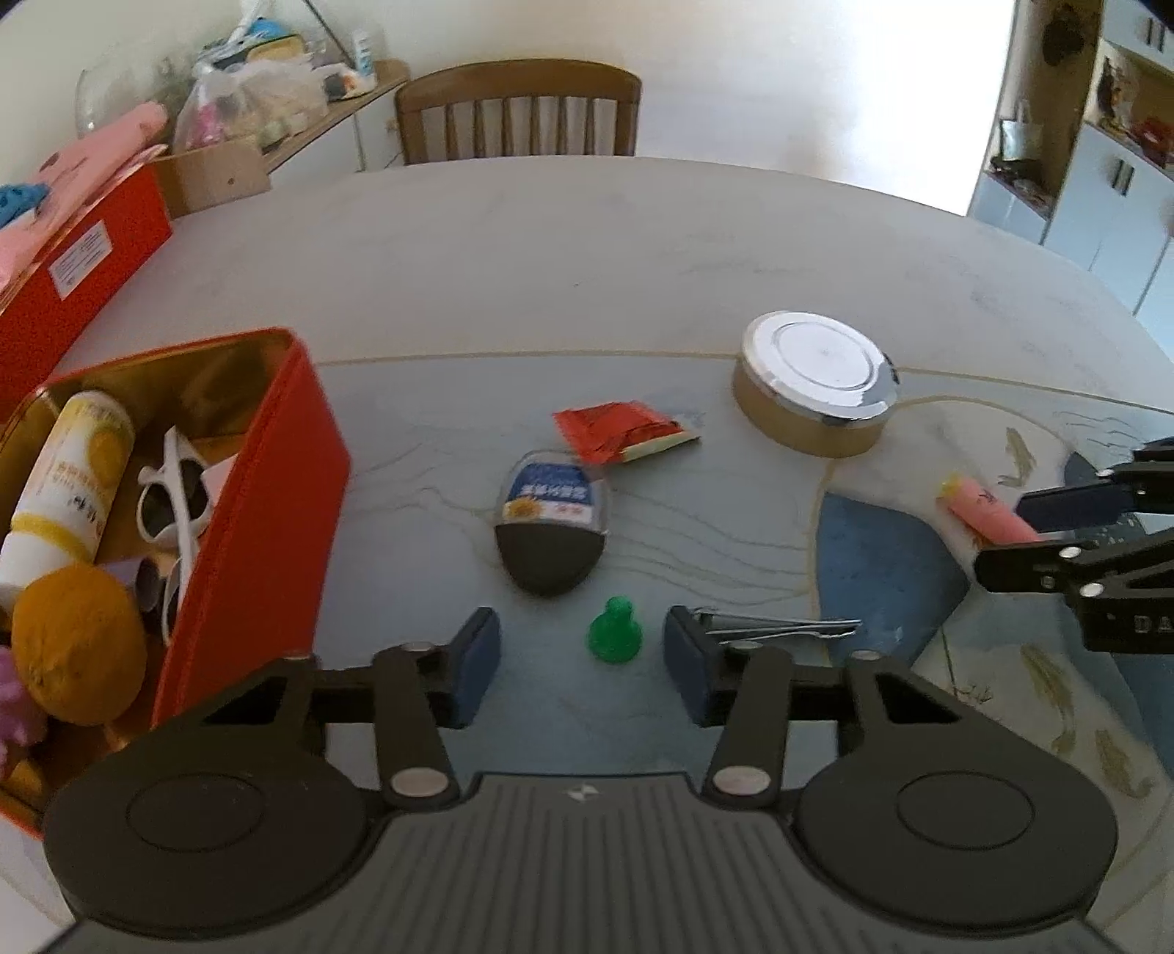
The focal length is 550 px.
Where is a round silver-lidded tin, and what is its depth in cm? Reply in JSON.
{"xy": [815, 379], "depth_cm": 21.3}
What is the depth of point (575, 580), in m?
0.176
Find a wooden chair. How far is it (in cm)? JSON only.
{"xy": [519, 81], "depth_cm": 80.5}
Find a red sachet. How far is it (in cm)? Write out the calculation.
Position in the image: (617, 430)
Edge pixels: (622, 402), (631, 461)
Apparent size = √((631 - 622)² + (461 - 402)²) = 60 px
Physical size ≈ 2.3 cm
Distance = focal length × physical size / apparent size = 550 × 2.3 / 60 = 21.1 cm
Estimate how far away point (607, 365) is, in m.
0.252
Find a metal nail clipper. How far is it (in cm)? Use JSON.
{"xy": [778, 628], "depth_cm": 16.8}
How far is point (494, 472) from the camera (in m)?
0.213
